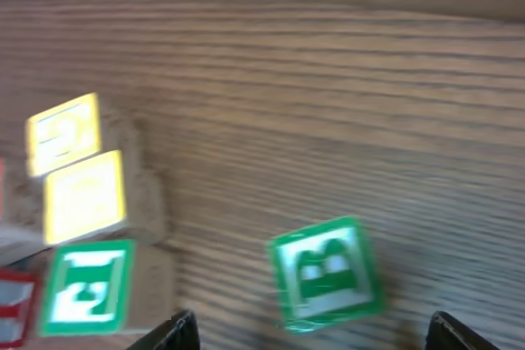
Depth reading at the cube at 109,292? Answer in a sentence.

It's about 0.116 m away.

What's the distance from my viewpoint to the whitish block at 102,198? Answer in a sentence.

I'd say 0.129 m.

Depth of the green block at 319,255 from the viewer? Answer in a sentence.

It's roughly 0.110 m from the lens.

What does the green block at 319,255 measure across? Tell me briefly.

Around 0.029 m across.

